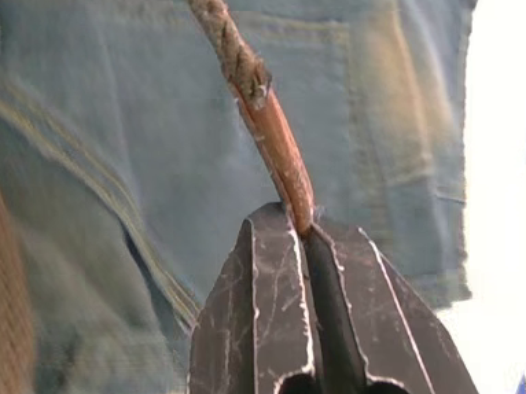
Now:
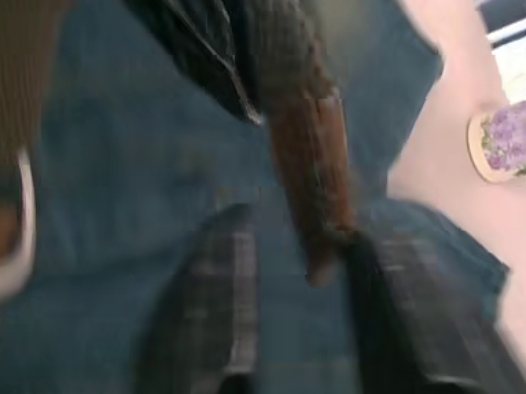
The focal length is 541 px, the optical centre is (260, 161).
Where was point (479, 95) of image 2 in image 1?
out of view
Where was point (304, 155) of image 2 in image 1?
moved
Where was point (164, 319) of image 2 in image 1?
on the gripper
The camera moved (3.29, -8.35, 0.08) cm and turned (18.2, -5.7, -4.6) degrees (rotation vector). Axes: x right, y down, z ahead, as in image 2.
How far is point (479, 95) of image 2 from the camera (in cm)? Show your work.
Match in image 1: out of view, so can't triangulate
Estimated depth ~ 51.9 cm
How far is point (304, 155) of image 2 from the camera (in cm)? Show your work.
Match in image 1: it moved, so can't triangulate
Estimated depth ~ 10.6 cm
